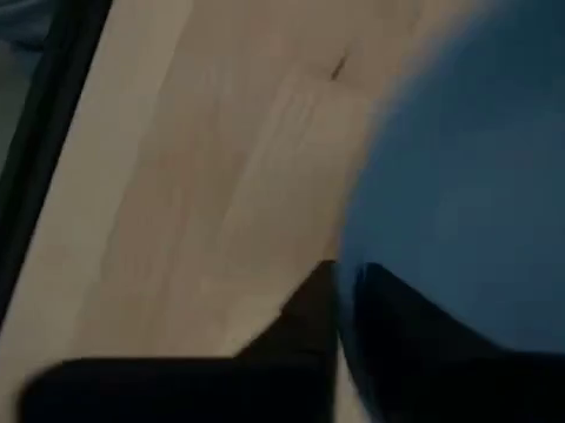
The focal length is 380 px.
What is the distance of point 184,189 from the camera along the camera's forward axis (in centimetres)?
16.5

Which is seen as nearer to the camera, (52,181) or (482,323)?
(482,323)

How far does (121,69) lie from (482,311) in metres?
0.16

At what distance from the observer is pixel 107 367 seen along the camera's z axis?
0.123 ft

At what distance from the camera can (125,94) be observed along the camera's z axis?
166 mm

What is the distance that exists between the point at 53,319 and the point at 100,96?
3.92 inches

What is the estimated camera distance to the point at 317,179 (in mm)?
156

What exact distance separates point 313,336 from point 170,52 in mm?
141

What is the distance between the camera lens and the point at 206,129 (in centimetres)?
16.2

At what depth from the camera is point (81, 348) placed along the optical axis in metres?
0.17

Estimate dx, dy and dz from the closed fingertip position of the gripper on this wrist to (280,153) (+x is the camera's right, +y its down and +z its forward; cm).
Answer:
(-1.9, -4.3, 5.0)

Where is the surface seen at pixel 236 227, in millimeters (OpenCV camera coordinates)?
(-19, 7, 162)

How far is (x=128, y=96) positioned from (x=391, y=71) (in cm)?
10.9

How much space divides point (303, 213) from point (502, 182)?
0.253 feet

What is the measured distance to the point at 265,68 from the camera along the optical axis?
0.515 feet

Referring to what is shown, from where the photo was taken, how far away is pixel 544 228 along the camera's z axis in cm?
10.3

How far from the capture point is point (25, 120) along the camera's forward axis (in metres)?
0.17

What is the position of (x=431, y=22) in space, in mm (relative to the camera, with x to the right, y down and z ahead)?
(59, -74, 147)

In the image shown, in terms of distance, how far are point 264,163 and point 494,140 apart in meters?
0.09

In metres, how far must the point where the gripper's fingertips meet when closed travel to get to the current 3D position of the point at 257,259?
0.06

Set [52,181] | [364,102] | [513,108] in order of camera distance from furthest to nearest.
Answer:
1. [52,181]
2. [364,102]
3. [513,108]

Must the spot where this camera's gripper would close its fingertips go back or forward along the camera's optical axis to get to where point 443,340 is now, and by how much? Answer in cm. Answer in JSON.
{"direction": "back", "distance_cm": 4.7}

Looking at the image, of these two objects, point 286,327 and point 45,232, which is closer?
point 286,327

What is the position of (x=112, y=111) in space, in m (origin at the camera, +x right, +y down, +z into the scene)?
(-0.071, -0.042, 0.167)

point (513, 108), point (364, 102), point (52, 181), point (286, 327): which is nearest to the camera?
point (286, 327)

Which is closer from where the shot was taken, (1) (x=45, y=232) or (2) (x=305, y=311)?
(2) (x=305, y=311)

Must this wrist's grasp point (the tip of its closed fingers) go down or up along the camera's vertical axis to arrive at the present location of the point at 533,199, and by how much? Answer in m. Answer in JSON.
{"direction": "up", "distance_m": 0.023}
